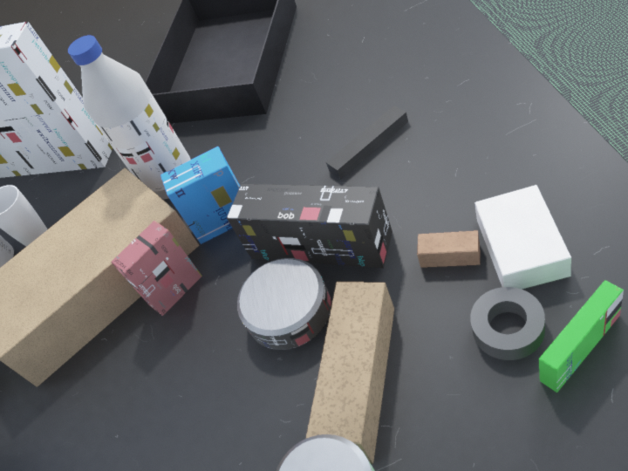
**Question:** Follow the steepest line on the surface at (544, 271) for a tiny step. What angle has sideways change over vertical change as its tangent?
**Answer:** 0 degrees

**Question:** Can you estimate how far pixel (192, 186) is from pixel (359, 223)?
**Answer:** 184 millimeters

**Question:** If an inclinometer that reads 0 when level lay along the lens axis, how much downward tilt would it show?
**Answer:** 49 degrees

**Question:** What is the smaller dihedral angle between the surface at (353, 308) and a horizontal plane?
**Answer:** 0 degrees

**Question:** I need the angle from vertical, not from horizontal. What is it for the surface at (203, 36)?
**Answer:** 90 degrees

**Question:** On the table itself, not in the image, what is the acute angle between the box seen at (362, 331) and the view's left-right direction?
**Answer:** 79 degrees

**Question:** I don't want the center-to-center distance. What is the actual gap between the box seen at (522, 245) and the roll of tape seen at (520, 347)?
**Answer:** 5 millimeters

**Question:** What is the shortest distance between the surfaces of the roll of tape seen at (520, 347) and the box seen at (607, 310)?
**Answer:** 18 millimeters

